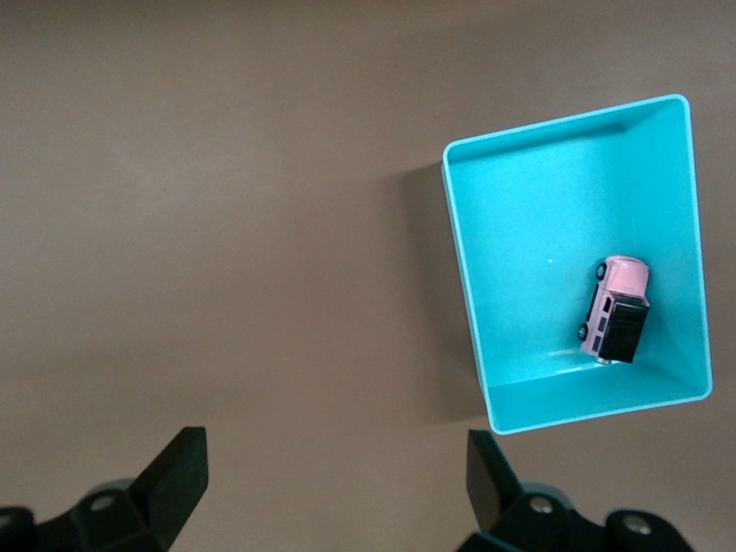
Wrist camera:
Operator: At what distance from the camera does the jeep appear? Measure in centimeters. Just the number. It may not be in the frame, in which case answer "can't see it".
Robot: 51.0
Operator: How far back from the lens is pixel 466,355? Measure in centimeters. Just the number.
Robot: 58.2
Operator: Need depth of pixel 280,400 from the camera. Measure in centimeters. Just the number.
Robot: 60.0
